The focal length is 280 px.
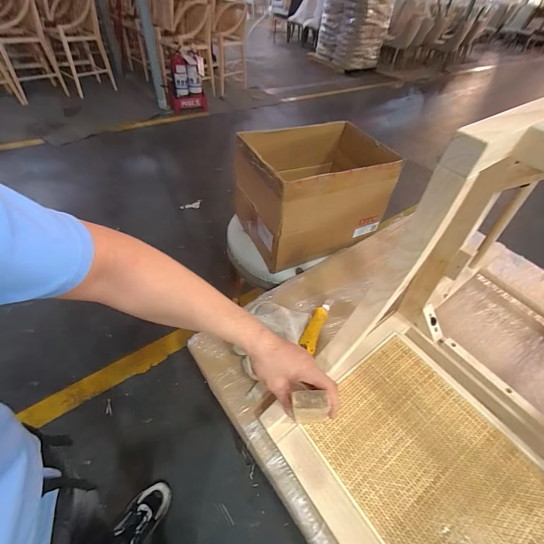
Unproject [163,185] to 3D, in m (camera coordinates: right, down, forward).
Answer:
(-0.959, -0.762, 2.501)

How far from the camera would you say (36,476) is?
31.1 cm

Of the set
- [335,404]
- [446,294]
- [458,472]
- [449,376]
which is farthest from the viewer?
[446,294]

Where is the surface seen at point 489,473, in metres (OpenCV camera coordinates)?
(0.350, 0.324, 0.457)

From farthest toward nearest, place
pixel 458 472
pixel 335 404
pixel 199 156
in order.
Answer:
pixel 199 156, pixel 458 472, pixel 335 404

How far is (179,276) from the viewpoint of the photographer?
1.230 feet

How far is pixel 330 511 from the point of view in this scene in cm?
45.0

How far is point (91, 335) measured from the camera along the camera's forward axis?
146.1 cm

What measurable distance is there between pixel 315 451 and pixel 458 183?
46.9cm

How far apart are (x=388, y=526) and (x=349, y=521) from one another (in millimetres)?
57

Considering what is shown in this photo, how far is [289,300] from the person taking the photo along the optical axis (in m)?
0.724

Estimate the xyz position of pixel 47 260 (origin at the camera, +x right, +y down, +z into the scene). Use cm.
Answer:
(-20.4, -1.0, 25.8)

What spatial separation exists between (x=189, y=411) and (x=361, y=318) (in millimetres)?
1061

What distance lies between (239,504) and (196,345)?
793mm

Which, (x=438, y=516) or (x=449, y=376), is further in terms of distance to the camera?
(x=449, y=376)

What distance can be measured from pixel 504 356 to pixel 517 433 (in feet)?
0.812

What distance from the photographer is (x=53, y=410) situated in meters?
1.170

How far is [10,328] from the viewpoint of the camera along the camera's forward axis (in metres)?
1.331

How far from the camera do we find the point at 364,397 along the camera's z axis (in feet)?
1.754

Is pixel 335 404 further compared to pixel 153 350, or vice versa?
pixel 153 350

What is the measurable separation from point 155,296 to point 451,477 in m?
0.540

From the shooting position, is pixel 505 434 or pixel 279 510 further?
pixel 279 510

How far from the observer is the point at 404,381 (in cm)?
54.4
